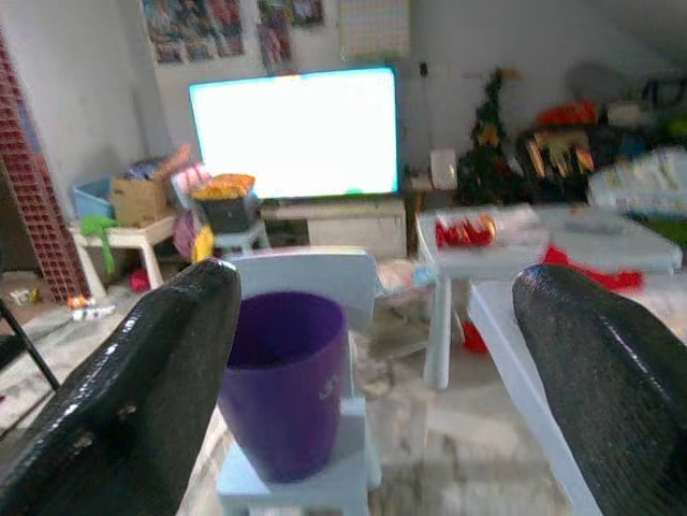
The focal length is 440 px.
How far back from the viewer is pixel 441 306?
4.393ft

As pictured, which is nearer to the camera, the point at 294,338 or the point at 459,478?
the point at 294,338

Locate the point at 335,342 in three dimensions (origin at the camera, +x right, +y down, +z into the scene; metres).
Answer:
(-0.009, 0.169, 0.799)

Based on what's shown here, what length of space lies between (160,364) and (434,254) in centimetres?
134.3

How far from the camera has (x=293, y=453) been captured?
0.82 meters

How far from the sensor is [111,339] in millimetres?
65

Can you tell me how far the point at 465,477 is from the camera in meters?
1.13

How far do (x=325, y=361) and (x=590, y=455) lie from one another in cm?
73.9

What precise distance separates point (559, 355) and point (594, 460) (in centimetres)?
1.8

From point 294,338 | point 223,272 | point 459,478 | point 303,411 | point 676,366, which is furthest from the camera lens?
point 459,478

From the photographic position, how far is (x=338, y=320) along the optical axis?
0.85 meters

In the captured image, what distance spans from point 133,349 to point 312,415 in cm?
79.3

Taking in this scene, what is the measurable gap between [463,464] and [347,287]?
613mm

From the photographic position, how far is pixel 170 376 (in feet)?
0.21

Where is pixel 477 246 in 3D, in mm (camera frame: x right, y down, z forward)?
(431, -9, 1377)

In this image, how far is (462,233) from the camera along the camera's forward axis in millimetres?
1356

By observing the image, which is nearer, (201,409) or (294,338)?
(201,409)

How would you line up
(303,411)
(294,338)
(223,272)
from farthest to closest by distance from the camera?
(294,338) > (303,411) > (223,272)

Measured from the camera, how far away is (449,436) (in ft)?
4.14

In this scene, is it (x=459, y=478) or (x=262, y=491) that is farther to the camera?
(x=459, y=478)

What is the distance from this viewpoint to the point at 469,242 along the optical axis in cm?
136.5

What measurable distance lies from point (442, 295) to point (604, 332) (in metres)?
1.29

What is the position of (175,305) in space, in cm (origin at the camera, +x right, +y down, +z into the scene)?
(-2.7, 0.9, 7.2)
